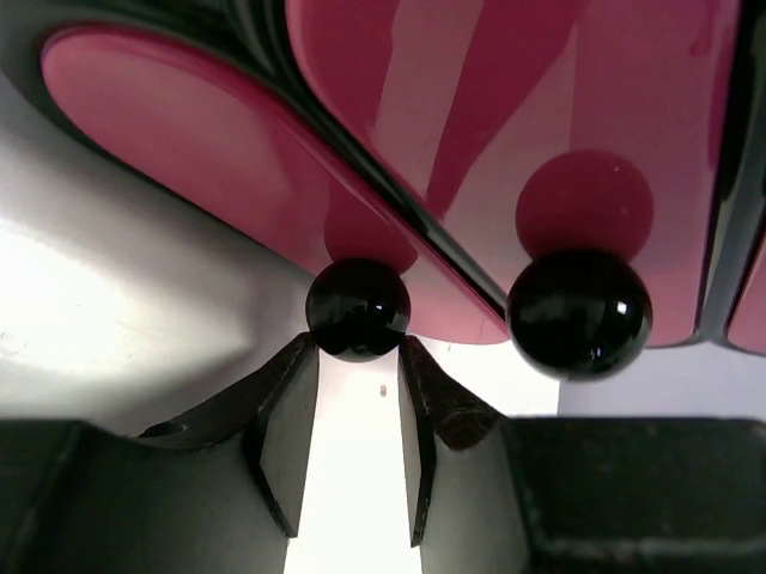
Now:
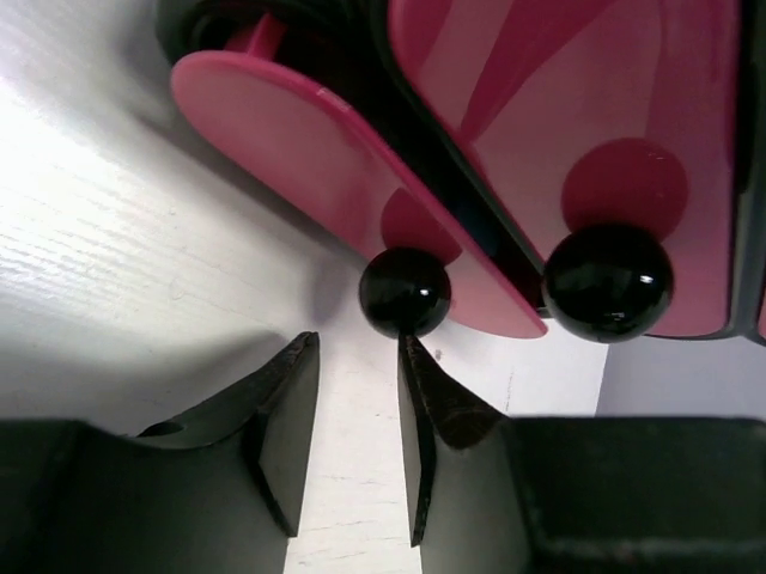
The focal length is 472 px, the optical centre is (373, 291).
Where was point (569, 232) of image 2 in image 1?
[529, 260]
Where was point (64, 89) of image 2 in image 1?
out of view
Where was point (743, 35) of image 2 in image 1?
on the gripper
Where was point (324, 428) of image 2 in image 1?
hidden
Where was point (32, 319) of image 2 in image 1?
out of view
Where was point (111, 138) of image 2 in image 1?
out of view
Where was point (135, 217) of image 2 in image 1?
out of view
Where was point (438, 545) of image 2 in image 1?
on the gripper
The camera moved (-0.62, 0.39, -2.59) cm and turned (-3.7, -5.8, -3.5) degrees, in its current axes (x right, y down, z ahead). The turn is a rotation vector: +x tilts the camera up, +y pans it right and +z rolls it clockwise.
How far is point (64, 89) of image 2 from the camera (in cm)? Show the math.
Same point in image 1: out of view, so can't triangulate
Estimated depth ≈ 10.6 cm
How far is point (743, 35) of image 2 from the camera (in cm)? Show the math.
Same point in image 1: it moves with the camera, so can't triangulate
Estimated depth ≈ 6.6 cm
